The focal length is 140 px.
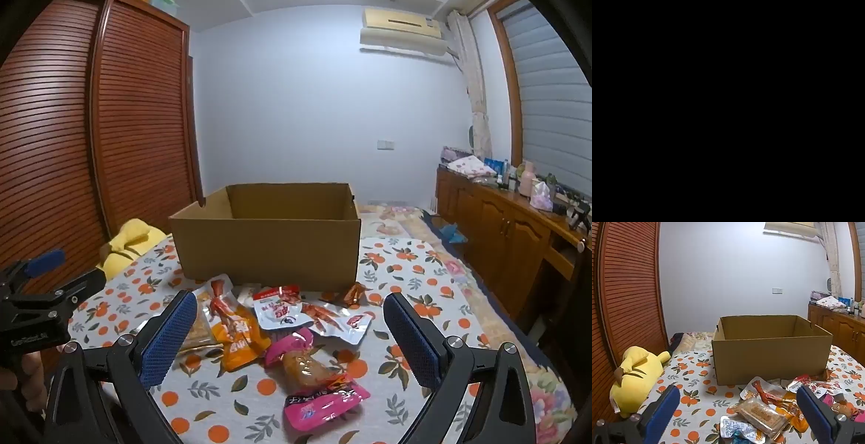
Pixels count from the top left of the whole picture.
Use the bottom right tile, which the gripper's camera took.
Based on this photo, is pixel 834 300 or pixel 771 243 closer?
pixel 834 300

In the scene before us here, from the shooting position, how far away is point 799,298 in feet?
7.201

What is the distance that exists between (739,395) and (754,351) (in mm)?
109

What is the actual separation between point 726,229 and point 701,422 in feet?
7.917

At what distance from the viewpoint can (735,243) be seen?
1.922 m

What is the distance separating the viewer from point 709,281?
2117 millimetres

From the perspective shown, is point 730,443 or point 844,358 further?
point 844,358

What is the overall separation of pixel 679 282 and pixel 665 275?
0.926 ft

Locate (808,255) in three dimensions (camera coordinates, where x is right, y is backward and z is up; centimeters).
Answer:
(132.5, -194.2, 136.1)

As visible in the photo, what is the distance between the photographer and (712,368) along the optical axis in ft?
1.420

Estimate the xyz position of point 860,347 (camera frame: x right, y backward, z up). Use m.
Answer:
(1.404, -1.055, -0.117)

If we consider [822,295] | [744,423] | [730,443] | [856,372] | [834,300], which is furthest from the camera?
[822,295]

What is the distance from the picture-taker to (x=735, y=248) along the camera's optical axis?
1950mm

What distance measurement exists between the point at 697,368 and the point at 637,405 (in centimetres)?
28.5

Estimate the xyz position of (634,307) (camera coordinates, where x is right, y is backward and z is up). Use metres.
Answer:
(-0.656, -0.835, 0.187)

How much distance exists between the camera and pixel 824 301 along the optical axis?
5.775 ft

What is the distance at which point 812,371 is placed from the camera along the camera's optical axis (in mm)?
338

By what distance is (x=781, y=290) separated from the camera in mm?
2163

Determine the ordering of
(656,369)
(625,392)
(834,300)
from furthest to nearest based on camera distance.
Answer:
(834,300) → (656,369) → (625,392)

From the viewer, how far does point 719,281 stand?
6.948 ft

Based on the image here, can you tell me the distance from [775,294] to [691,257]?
1460 mm

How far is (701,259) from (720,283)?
1.607 feet
